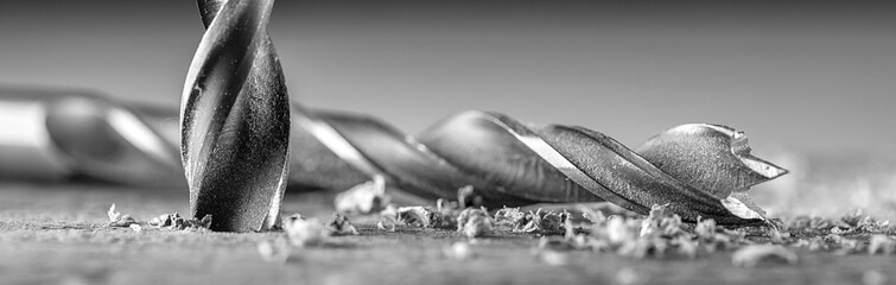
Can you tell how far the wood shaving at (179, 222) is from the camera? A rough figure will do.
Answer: 11 centimetres.
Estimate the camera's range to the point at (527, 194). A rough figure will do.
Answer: It's 12 centimetres away.
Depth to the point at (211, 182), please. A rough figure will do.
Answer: I'd estimate 10 centimetres.
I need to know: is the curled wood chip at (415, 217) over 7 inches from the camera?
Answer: No.
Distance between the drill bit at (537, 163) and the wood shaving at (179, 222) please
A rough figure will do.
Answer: Estimated: 3 centimetres.
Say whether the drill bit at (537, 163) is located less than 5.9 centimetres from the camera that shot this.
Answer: No.
